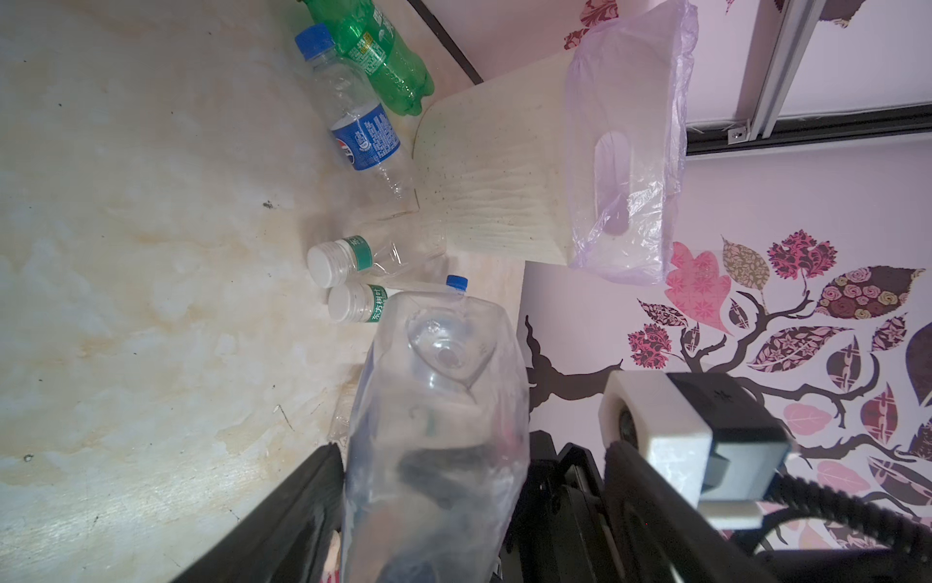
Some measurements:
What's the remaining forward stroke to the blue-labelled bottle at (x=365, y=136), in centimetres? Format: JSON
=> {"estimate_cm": 27.8}
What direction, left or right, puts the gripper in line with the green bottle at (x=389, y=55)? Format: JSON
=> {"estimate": "left"}
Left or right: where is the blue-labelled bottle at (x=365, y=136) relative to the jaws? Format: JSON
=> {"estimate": "left"}
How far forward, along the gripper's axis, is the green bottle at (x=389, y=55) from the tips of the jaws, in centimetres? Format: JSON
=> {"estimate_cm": 32.3}
